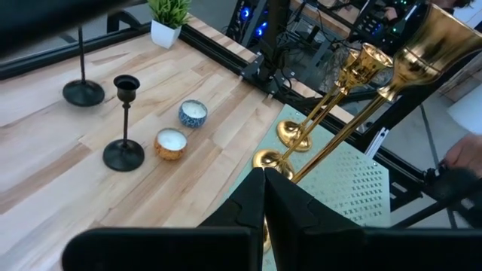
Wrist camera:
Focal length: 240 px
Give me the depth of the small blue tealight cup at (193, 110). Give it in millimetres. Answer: 564 mm
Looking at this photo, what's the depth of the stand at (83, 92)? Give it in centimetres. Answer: 48 cm
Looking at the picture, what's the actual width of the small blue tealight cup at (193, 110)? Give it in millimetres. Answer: 63 mm
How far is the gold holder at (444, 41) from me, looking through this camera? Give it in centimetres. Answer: 11 cm
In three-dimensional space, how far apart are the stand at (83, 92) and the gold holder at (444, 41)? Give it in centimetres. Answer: 56 cm
